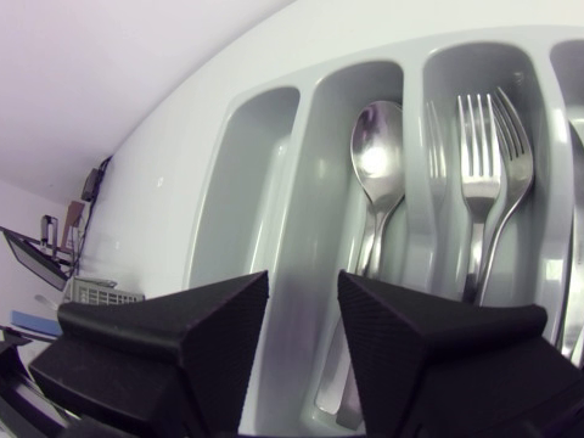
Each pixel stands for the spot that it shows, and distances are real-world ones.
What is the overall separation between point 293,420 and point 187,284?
119mm

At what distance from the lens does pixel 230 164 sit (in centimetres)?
20.9

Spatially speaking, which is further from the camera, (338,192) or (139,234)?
(139,234)

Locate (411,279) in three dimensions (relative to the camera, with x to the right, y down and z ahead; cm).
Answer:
(5.5, 2.9, 11.8)

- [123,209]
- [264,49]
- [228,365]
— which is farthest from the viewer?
[123,209]

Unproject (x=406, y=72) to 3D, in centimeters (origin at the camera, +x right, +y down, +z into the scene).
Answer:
(5.4, -6.9, 11.0)

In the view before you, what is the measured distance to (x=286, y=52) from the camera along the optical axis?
29.0 cm

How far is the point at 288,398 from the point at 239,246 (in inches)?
4.79

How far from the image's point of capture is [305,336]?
0.494 ft

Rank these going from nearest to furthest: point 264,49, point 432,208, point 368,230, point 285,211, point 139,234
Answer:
point 432,208, point 285,211, point 368,230, point 264,49, point 139,234

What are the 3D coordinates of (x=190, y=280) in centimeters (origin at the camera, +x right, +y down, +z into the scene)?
(-7.4, 4.5, 18.9)

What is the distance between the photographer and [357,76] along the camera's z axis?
0.454ft

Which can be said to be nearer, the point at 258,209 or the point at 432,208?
the point at 432,208

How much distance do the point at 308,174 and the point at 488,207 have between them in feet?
0.32

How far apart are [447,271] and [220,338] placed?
0.11m

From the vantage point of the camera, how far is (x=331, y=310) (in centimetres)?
16.0

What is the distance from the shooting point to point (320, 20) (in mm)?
270

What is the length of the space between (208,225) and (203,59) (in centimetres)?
47.0

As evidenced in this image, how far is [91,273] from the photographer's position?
72.4 cm

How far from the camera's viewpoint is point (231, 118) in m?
0.20

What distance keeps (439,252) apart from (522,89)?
0.09 metres

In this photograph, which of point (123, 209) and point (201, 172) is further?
point (123, 209)

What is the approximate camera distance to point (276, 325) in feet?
0.44
